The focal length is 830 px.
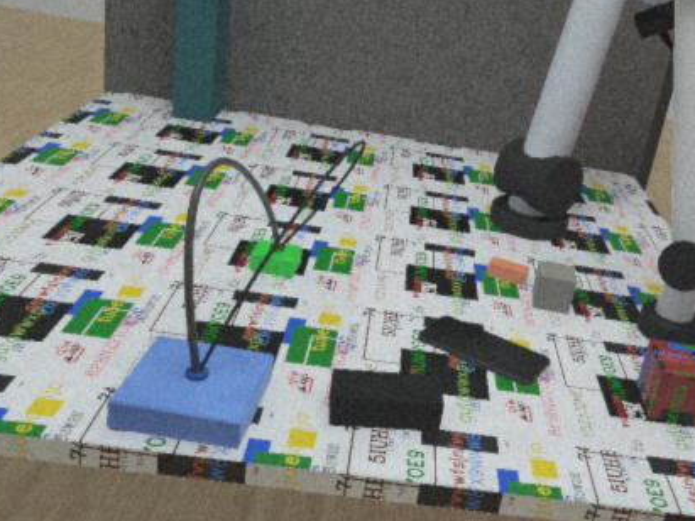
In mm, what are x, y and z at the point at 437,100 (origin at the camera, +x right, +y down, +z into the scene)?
(199, -353, 1808)

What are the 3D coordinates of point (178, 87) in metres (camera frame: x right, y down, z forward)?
(-0.337, -0.352, 1.729)

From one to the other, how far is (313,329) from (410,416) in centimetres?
22.0

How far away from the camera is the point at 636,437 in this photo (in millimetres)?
903

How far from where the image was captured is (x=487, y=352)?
3.348ft

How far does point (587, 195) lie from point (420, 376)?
0.898m

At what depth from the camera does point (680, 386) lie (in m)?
0.916

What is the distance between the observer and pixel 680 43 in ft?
3.267

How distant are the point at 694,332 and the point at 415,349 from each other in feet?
1.293

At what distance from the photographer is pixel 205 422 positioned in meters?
0.813

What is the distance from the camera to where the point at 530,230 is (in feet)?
4.544

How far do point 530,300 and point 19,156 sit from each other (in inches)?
34.40

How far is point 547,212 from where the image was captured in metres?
1.377

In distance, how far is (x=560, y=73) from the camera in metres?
1.329

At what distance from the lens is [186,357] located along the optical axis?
89.8 cm

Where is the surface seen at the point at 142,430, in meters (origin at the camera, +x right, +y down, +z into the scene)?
(-0.191, 0.161, 0.828)
